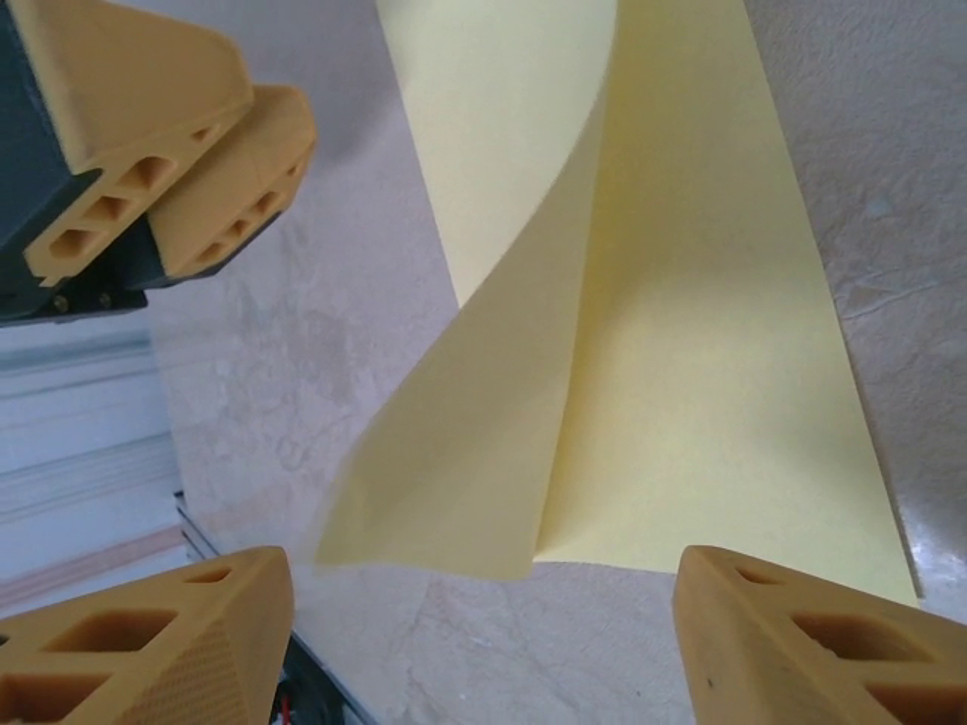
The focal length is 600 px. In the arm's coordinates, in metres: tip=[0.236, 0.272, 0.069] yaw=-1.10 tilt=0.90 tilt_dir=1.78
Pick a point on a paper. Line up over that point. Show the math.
Paper: pixel (700, 422)
Spot straight below the gripper: (693, 469)
Gap right in the image ≈ 0.000 m
Gap up in the image ≈ 0.011 m
Image right, in the arm's axes = (cos(yaw), sin(yaw)) = (cos(-1.10), sin(-1.10)) = (0.454, -0.891)
Image up, in the arm's axes = (-sin(yaw), cos(yaw)) = (0.891, 0.454)
Move = gap right × image right + gap up × image up = 0.000 × (0.454, -0.891) + 0.011 × (0.891, 0.454) = (0.010, 0.005) m
Goal = tip + move = (0.236, 0.272) + (0.010, 0.005) = (0.246, 0.277) m
Distance to move = √(0.010² + 0.005²) = 0.011 m
Lined up before moving (within 0.02 m)? 0.011 < 0.02, so yes
